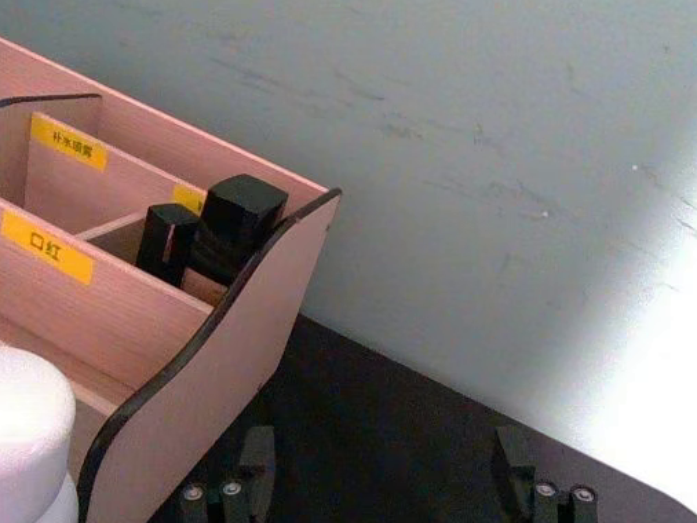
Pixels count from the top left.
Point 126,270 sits 233mm from the camera.
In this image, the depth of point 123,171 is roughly 292mm.
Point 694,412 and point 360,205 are 292mm apart.
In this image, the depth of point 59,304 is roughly 252mm.
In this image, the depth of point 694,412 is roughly 390mm.
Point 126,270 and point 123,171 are 82mm apart.
